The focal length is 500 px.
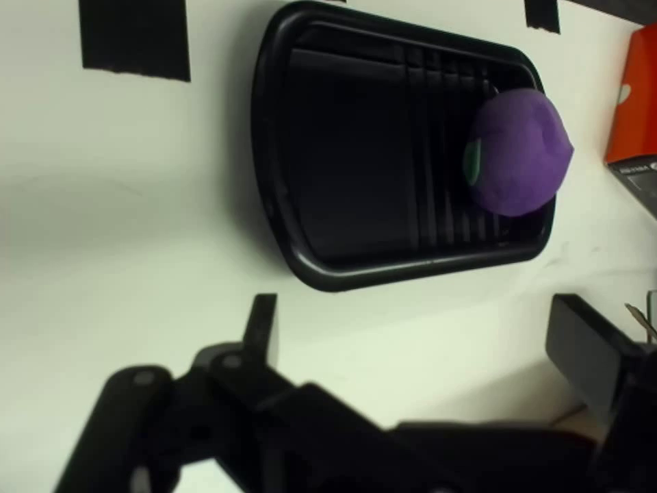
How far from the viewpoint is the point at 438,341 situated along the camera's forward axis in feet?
1.135

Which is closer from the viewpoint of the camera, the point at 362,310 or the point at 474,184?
the point at 362,310

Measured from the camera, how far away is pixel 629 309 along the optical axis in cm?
50.4

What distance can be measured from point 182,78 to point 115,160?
54 mm

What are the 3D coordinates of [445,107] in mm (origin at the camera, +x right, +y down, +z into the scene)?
(81, -97, 352)

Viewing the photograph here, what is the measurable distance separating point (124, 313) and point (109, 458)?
152 millimetres

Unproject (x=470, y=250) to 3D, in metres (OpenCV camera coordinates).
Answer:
(0.091, 0.003, 0.327)

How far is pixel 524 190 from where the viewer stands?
1.076 feet

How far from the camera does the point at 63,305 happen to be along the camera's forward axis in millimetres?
211

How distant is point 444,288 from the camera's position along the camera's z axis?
351mm

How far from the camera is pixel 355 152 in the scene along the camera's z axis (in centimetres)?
30.5

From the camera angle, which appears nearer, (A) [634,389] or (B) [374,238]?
(A) [634,389]

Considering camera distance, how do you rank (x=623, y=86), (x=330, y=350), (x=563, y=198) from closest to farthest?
(x=330, y=350)
(x=563, y=198)
(x=623, y=86)

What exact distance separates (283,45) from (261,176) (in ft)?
0.218

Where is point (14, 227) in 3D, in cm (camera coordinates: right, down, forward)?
(-12.8, -0.8, 20.2)

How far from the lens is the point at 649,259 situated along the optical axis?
0.534 meters

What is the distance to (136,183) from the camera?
23.0 cm

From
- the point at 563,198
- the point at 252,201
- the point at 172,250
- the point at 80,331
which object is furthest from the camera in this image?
the point at 563,198

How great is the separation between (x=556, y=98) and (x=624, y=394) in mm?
400

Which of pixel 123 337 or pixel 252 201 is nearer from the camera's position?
pixel 123 337

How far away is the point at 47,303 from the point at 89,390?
42 mm

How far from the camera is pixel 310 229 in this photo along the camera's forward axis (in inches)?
11.19

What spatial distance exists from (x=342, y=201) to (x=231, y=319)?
9.6 cm
